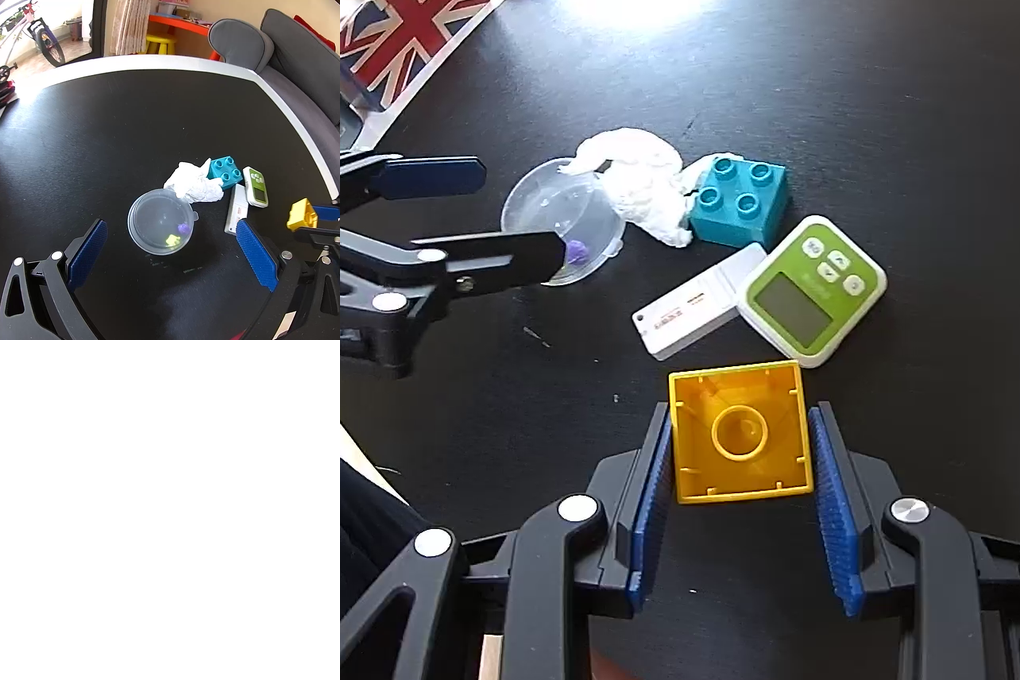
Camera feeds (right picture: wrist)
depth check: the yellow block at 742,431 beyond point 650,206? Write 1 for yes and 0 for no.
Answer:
0
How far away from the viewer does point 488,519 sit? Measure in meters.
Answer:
About 0.189 meters.
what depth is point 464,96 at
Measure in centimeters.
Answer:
About 31.7 centimeters.
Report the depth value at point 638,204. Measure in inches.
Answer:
About 7.6 inches.
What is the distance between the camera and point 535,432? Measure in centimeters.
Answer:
About 19.6 centimeters.
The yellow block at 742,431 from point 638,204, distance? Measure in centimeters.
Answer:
About 11.6 centimeters.
